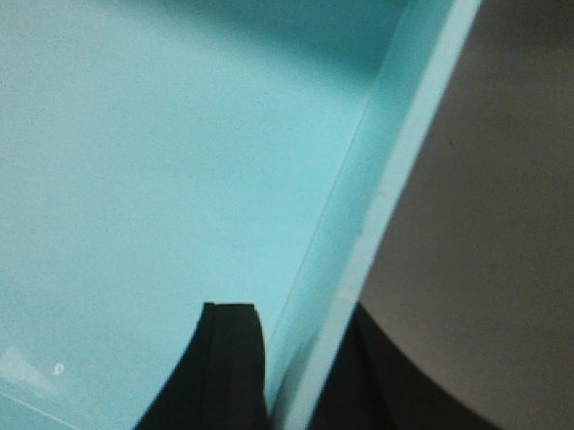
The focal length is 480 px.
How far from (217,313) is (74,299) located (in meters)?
0.12

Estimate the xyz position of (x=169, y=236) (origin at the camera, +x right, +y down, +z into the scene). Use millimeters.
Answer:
(-47, 9, 193)

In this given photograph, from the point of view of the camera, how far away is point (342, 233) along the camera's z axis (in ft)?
0.44

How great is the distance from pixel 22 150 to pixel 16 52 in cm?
4.0

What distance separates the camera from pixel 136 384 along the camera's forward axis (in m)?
0.21

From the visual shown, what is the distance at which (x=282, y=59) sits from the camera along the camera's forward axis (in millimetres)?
192

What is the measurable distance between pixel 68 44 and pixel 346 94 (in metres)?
0.11

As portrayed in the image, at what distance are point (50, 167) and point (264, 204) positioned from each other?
0.09m

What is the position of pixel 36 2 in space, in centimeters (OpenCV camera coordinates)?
(-10.3, -8.7, 19.7)

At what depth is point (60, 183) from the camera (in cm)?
19.6

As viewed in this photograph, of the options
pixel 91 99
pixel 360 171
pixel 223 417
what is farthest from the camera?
pixel 91 99

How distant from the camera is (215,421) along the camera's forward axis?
73 mm

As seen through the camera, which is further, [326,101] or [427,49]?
[326,101]

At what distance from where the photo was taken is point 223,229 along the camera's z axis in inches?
7.53

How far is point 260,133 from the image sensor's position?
7.64 inches

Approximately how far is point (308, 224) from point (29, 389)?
0.451ft

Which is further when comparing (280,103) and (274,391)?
(280,103)

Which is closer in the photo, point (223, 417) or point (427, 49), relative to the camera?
point (223, 417)

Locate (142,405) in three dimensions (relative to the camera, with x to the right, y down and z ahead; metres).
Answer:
(-0.063, 0.083, 0.214)

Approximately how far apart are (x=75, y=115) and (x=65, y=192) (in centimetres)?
3.1

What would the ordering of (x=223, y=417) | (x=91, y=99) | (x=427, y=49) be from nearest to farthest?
(x=223, y=417)
(x=427, y=49)
(x=91, y=99)

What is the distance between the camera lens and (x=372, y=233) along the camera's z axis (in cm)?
9.2

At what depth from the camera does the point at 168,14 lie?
19.3 cm
